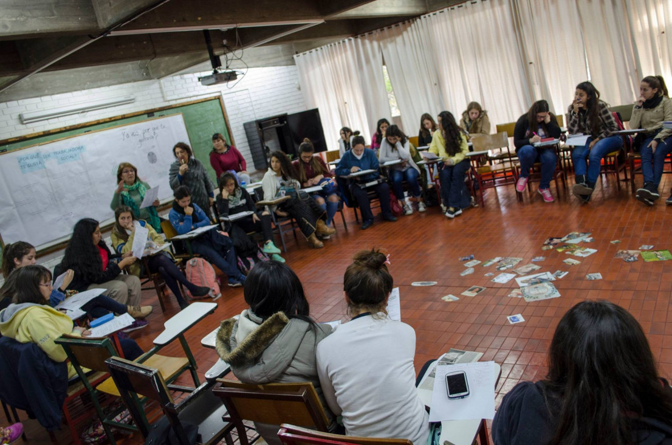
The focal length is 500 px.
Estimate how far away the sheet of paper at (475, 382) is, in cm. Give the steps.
Endpoints: (432, 392), (495, 392)
True span ≈ 23.2 cm
Apparent span = 495 - 432 = 63 px
Depth = focal length · true span / apparent span = 500 · 23.2 / 63 = 184.1 cm
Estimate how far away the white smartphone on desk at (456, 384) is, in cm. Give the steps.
Endpoints: (457, 371), (457, 398)
True span ≈ 10.3 cm
Apparent span = 398 - 371 = 27 px
Depth = focal length · true span / apparent span = 500 · 10.3 / 27 = 190.7 cm
